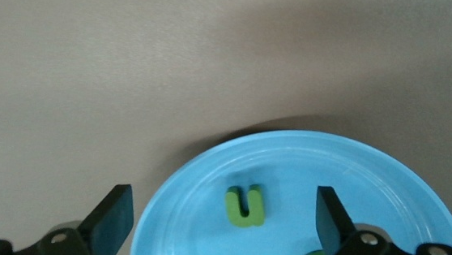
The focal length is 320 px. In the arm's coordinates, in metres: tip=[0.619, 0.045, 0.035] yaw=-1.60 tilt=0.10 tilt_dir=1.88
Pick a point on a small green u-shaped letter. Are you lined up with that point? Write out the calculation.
Small green u-shaped letter: pixel (240, 217)
Where the gripper would land: (232, 177)
Offset right in the image ≈ 0.005 m
Offset up in the image ≈ -0.022 m
Image right, in the arm's axes = (cos(yaw), sin(yaw)) = (cos(-1.60), sin(-1.60)) = (-0.029, -1.000)
Image up, in the arm's axes = (-sin(yaw), cos(yaw)) = (1.000, -0.029)
Move = offset right × image right + offset up × image up = 0.005 × (-0.029, -1.000) + (-0.022) × (1.000, -0.029) = (-0.022, -0.004) m
Target = tip + move = (0.619, 0.045) + (-0.022, -0.004) = (0.597, 0.041) m
Length of the move = √((-0.022)² + (-0.004)²) = 0.022 m
Lined up (within 0.02 m)? 0.022 ≥ 0.02, so no
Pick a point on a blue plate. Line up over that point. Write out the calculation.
Blue plate: pixel (186, 237)
Where the gripper would land: (232, 177)
Offset right in the image ≈ -0.032 m
Offset up in the image ≈ -0.042 m
Image right, in the arm's axes = (cos(yaw), sin(yaw)) = (cos(-1.60), sin(-1.60)) = (-0.029, -1.000)
Image up, in the arm's axes = (-sin(yaw), cos(yaw)) = (1.000, -0.029)
Move = offset right × image right + offset up × image up = -0.032 × (-0.029, -1.000) + (-0.042) × (1.000, -0.029) = (-0.041, 0.033) m
Target = tip + move = (0.619, 0.045) + (-0.041, 0.033) = (0.578, 0.078) m
Length of the move = √((-0.041)² + 0.033²) = 0.053 m
Lined up already (within 0.02 m)? 0.053 ≥ 0.02, so no
